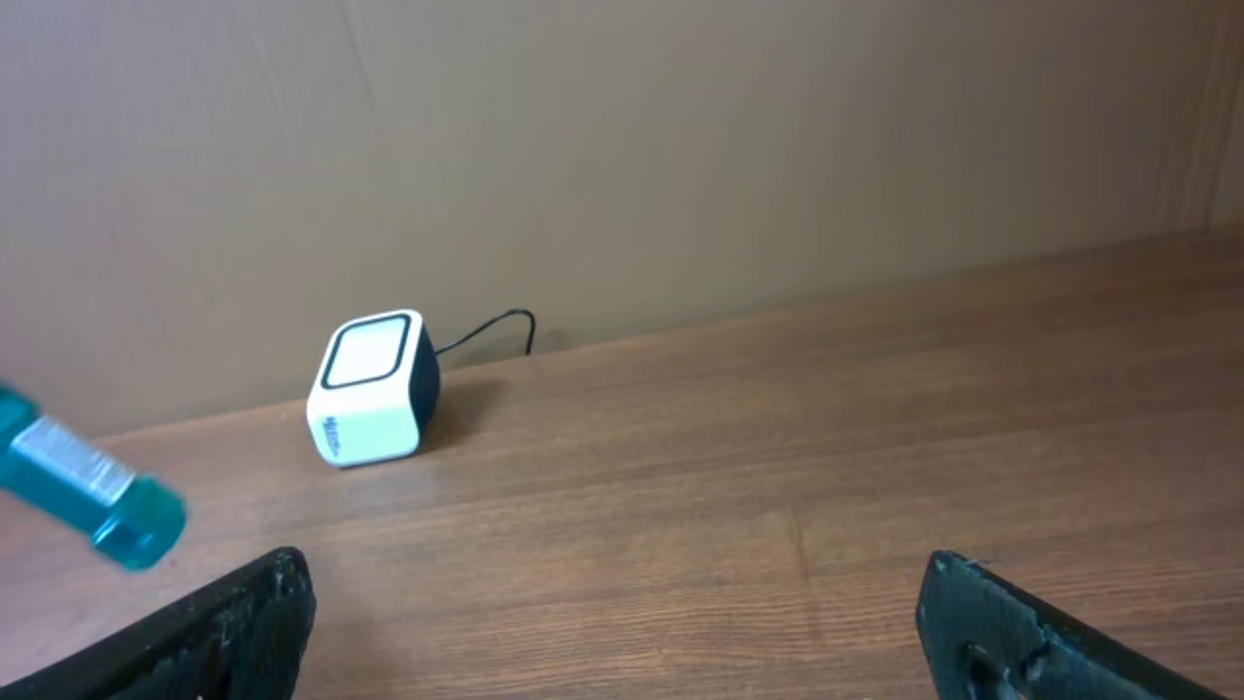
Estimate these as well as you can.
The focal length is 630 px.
1. Which one's further back, the green-lidded jar or the white barcode scanner?
[A] the green-lidded jar [B] the white barcode scanner
[B] the white barcode scanner
2. Let's figure out how wide the white barcode scanner is.
[A] 107 millimeters [B] 206 millimeters
[A] 107 millimeters
